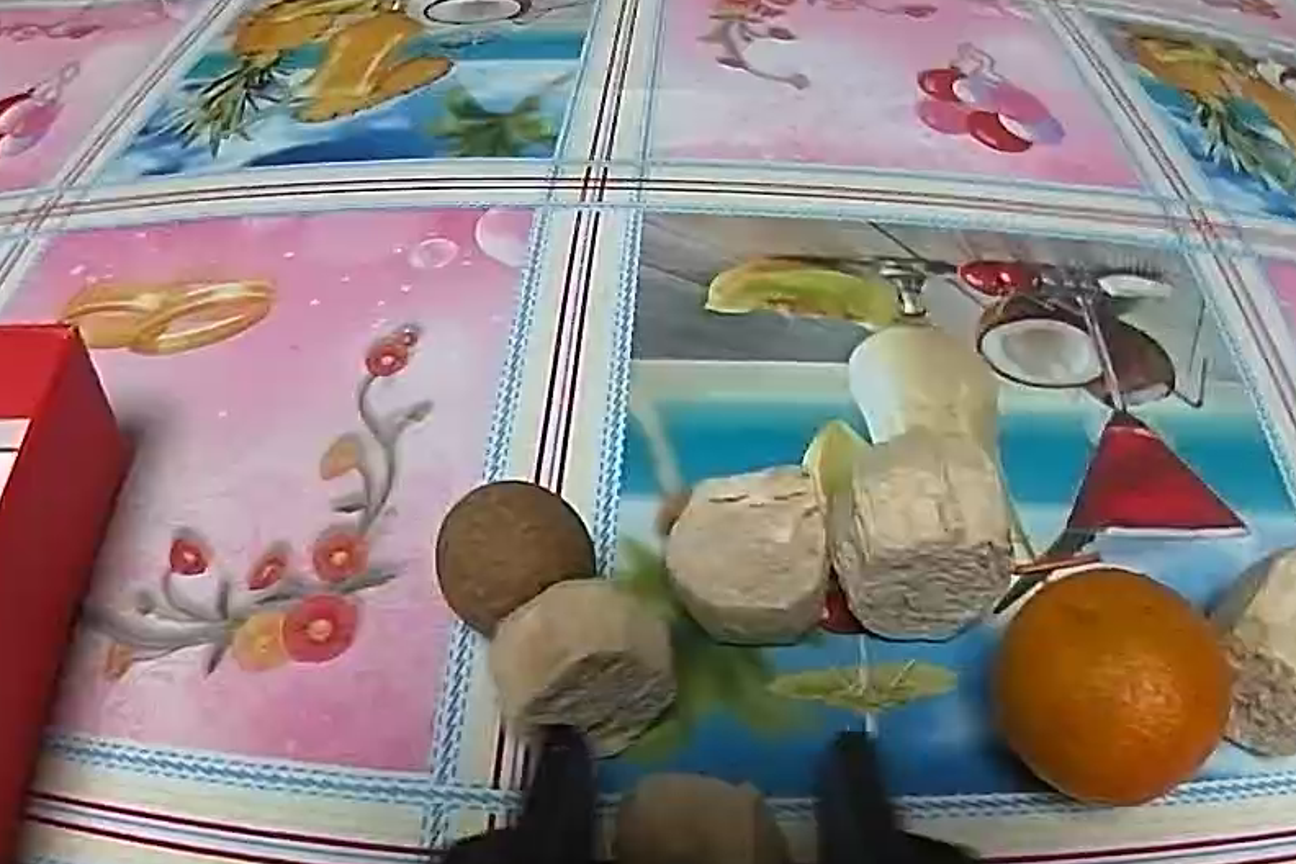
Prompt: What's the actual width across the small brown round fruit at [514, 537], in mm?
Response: Maybe 20 mm.

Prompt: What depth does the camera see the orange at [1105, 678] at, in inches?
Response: The depth is 4 in.

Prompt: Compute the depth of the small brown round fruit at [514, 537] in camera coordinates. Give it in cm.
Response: 13 cm, roughly.

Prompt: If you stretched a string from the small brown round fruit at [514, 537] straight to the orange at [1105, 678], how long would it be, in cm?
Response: Best guess: 8 cm.

